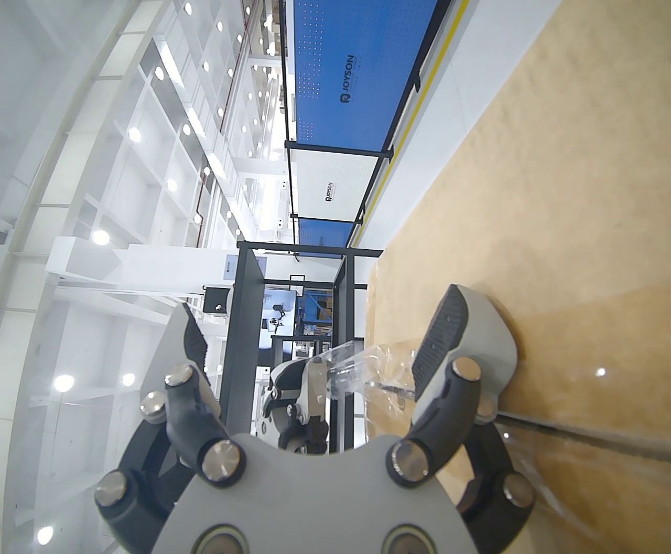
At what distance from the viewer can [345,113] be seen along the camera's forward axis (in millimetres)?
2182

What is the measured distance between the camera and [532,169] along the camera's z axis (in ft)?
0.260

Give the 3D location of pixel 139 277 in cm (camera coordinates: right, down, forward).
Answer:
(-277.6, -0.8, 357.9)

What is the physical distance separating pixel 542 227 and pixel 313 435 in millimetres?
256

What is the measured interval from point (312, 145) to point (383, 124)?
2.323 feet

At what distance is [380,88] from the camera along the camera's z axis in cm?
200.8

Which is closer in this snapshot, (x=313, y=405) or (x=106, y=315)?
(x=313, y=405)

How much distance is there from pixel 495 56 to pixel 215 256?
3.669 m

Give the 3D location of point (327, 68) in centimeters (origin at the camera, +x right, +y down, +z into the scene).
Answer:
(-3.4, -161.3, 185.9)

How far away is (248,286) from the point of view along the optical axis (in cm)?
81.8

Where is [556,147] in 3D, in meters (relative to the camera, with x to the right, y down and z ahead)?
(0.067, -0.039, 0.070)

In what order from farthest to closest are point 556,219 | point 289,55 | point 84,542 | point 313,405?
point 84,542
point 289,55
point 313,405
point 556,219

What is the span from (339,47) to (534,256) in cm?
235.4

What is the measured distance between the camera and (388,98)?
6.856 ft

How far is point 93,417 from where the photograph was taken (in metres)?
3.532

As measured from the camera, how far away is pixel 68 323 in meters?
3.217

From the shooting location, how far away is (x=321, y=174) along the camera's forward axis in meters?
2.702

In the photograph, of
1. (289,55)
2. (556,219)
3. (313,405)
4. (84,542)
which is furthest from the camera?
(84,542)

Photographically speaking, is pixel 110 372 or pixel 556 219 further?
pixel 110 372

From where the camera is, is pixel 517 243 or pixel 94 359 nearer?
pixel 517 243

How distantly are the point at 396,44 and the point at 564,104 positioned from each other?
2.382 metres

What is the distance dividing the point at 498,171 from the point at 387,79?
2.454 metres

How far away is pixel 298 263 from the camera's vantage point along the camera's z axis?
380.5cm
